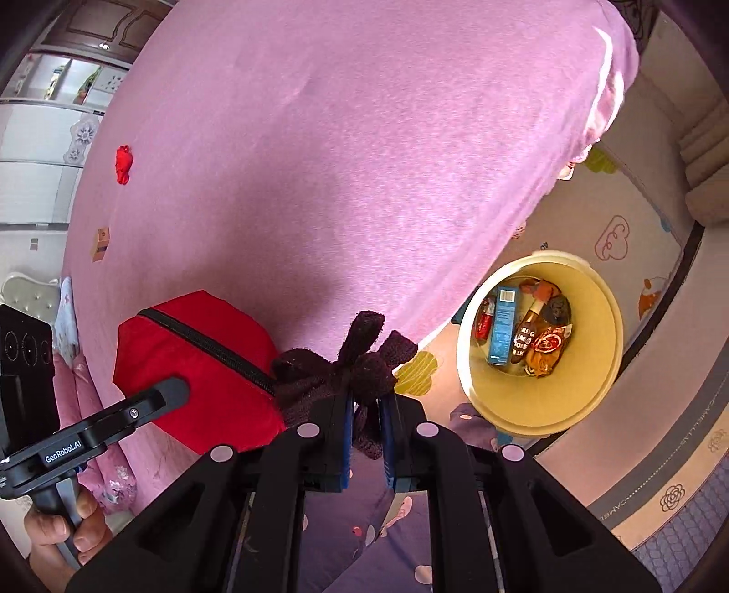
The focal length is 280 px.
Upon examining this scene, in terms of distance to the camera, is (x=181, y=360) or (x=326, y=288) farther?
(x=326, y=288)

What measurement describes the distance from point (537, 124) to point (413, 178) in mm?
108

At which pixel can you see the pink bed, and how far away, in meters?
[342,160], 0.180 meters

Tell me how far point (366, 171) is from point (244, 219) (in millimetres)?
121

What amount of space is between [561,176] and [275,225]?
1.687 ft

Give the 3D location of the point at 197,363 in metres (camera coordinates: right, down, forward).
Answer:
(-0.093, 0.032, 0.135)

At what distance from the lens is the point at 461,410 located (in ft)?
2.10

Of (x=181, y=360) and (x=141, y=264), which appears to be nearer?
(x=181, y=360)

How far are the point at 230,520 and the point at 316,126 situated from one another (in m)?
0.24

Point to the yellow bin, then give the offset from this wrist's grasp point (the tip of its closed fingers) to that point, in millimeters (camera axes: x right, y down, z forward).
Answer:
[588,283], offset (360, -73, 209)

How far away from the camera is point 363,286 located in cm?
20.0

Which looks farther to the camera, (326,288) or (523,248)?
(523,248)

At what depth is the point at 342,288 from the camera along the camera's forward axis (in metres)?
0.20

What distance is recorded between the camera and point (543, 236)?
0.56m

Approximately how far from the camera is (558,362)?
513mm

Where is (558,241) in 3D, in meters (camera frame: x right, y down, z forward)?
(0.473, -0.157, 0.541)

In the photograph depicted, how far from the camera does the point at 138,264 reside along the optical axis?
14.15 inches

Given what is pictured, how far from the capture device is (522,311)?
570mm

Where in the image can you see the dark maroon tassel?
(346,365)

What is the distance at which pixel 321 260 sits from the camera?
19.8 centimetres
